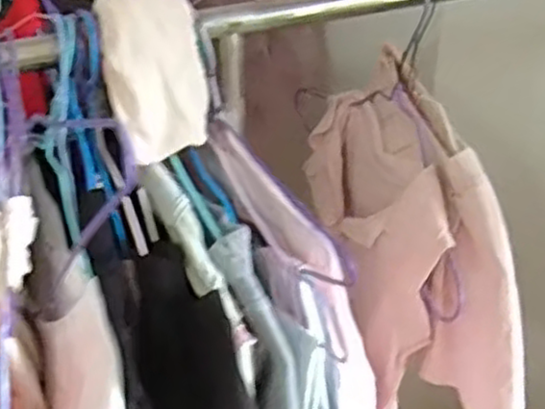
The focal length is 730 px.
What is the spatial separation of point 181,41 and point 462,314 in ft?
1.182

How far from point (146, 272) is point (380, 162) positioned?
0.330 m

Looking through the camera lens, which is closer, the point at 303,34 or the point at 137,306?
the point at 137,306

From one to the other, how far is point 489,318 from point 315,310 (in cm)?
17.3

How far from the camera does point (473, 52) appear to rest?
1283 mm

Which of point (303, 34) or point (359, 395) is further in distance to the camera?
point (303, 34)

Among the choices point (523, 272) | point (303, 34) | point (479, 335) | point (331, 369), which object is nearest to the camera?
point (331, 369)

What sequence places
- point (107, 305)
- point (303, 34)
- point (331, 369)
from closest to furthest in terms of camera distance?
point (107, 305)
point (331, 369)
point (303, 34)

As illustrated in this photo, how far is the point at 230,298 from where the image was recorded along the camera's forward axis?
52.2 centimetres

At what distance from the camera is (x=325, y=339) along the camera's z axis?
591 mm

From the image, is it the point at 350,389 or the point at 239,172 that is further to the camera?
the point at 350,389

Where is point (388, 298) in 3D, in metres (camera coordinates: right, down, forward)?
(0.108, 0.089, 0.707)

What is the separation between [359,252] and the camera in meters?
0.736

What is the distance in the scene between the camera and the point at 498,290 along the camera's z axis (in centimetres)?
65.1

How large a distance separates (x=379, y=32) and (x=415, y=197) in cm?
55.2

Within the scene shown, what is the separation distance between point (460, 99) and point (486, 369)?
29.26 inches

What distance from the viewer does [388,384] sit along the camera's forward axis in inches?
29.55

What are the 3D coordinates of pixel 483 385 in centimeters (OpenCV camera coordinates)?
(19.1, 16.5, 70.0)

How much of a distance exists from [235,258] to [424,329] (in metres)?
0.265

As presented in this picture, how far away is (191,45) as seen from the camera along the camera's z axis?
1.897ft

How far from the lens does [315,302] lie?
1.934 ft

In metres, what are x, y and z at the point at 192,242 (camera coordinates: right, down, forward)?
(-0.060, 0.029, 0.545)

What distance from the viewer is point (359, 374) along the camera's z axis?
68.4 centimetres
